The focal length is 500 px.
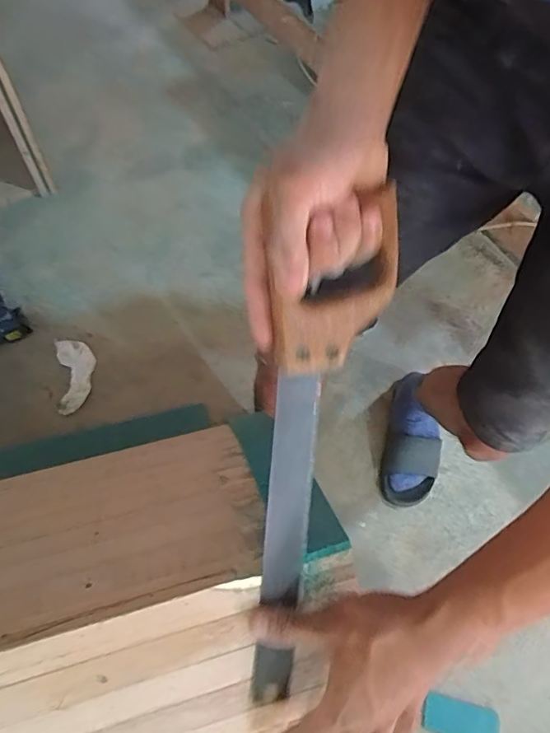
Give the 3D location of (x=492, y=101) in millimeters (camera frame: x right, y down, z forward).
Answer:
(172, -209, 396)

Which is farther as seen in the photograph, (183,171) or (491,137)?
(183,171)

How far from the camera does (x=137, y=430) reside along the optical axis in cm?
101.9

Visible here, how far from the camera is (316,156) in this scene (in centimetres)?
28.9

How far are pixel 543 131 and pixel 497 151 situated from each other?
0.120 feet

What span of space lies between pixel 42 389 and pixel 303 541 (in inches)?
33.77

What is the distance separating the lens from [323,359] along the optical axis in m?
0.34

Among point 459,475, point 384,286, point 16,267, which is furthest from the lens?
point 16,267

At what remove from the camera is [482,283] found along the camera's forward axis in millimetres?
1249

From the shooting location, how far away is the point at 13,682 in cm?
34.1

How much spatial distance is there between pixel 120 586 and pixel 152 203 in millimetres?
1134

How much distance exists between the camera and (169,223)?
1294mm

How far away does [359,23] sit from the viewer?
301 millimetres

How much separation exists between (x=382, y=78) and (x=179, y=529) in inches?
14.65

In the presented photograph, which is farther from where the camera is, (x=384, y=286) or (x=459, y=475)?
(x=459, y=475)

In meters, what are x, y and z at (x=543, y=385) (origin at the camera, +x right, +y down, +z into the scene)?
(0.263, 0.019, 0.490)

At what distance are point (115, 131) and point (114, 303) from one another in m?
0.58

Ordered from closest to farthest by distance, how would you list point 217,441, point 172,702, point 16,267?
point 172,702
point 217,441
point 16,267

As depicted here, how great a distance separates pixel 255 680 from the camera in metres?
0.39

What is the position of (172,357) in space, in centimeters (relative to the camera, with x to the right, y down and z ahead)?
(-22.9, -1.9, 112.0)

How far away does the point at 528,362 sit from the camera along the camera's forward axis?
49.7cm

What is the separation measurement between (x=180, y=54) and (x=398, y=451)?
1342 mm

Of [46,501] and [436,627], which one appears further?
[46,501]
